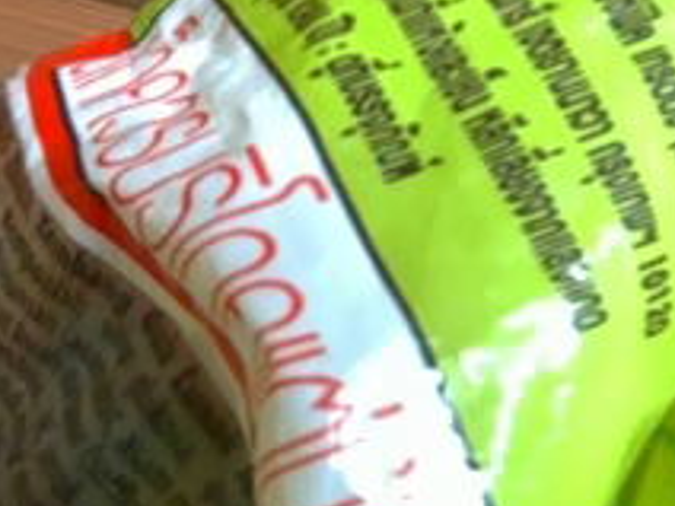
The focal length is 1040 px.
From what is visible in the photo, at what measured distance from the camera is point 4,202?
8.3 cm

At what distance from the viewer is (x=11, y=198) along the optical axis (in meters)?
0.08

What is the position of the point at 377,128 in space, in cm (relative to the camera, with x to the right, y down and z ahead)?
(0.3, -0.9, 7.7)

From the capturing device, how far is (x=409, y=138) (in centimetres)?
7.7

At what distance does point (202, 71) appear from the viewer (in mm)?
81

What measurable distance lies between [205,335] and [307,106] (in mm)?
18

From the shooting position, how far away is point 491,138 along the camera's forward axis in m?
0.08

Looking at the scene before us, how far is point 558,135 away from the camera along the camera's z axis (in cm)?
7.9

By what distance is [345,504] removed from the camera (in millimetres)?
68

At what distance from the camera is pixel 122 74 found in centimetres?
8.3

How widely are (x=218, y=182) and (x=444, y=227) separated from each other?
16 millimetres

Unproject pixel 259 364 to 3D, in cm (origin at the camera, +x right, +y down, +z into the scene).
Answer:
(-0.6, 0.8, 7.1)

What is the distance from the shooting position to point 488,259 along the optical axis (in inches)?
2.96

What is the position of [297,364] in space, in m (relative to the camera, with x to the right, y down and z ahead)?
(-0.003, 0.008, 0.071)

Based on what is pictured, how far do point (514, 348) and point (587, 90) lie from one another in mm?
20

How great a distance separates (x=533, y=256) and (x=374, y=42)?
20 mm

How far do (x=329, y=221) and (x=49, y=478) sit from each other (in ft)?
0.10
